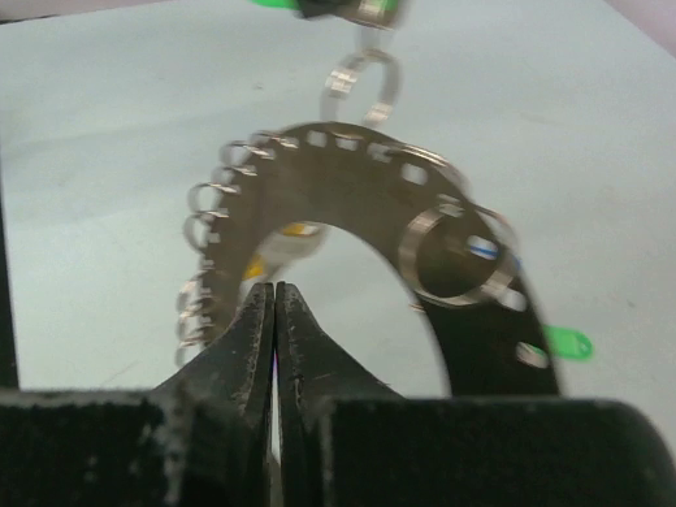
Ignoring left-right and up-down, how far ahead of the fingers along the tool axis is the green tag seen at <570, 345>, in mm? Use a full sentence. -> Counting only the direction the gripper points, the green tag seen at <570, 345> is ahead of the jaw tips by 104mm.
is the green tag seen at <570, 345> on the gripper's right side
True or false? -> True.
